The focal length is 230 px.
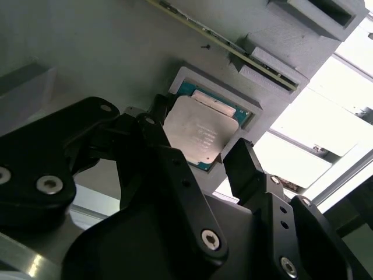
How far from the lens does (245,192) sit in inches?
4.83

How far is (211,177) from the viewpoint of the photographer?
18.1 cm

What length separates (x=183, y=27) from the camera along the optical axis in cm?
12.8

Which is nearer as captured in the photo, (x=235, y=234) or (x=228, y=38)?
(x=235, y=234)

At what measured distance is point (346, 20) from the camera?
0.10m

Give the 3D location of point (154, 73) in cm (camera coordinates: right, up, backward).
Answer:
(-1.9, 4.0, -14.3)

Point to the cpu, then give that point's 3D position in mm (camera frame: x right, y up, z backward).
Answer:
(201,131), at (10, 4, -147)

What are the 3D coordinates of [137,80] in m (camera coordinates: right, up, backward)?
(-0.030, 0.036, -0.145)

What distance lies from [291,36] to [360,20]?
1.26 inches

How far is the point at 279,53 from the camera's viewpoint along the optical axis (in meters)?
0.13

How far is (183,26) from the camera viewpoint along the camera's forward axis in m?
0.13

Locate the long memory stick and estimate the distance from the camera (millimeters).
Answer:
[233,49], 108 millimeters

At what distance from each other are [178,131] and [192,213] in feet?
0.27

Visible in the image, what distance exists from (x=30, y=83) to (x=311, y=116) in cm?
18.0

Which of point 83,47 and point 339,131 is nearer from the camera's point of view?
point 83,47

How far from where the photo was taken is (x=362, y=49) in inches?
5.50

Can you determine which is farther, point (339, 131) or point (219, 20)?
point (339, 131)

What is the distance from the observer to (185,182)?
0.08m

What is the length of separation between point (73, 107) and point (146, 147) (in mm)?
34
